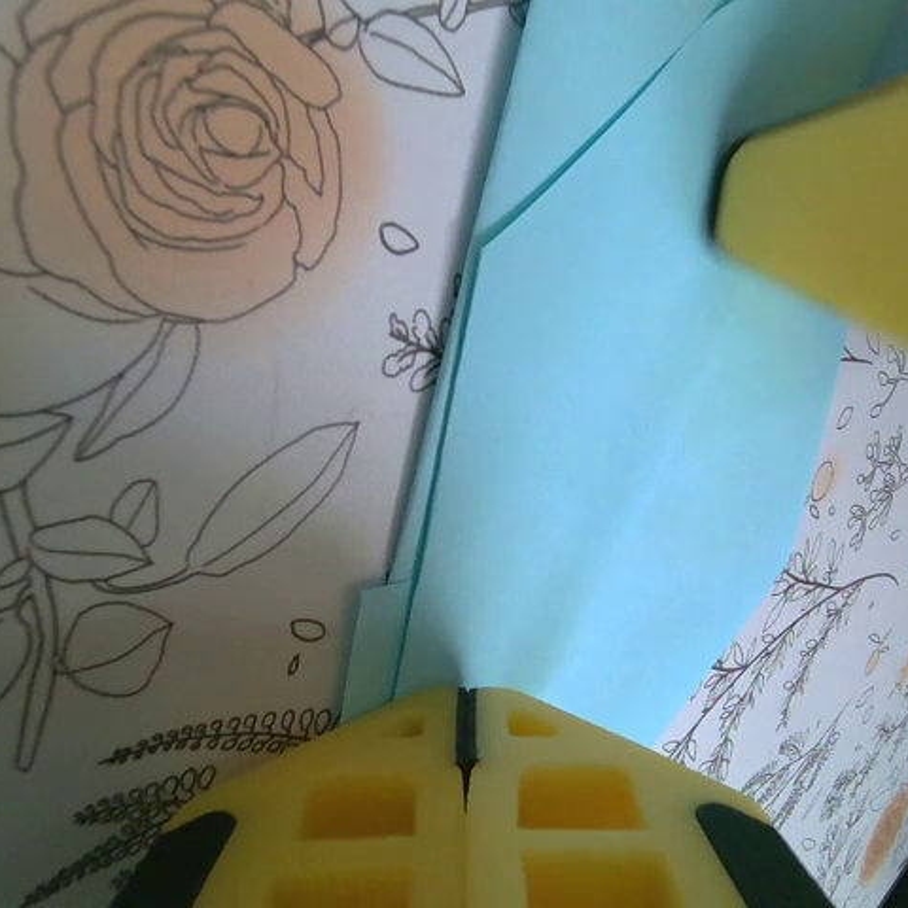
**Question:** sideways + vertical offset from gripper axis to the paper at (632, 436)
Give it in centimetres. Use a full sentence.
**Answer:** Aligning the claw with the paper at (632, 436) in the gripper's own frame takes 2.4 cm right and 2.9 cm up.

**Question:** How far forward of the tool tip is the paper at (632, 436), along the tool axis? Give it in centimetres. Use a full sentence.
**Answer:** The forward distance from the fingertips along the tool axis to the paper at (632, 436) is 2.5 cm.

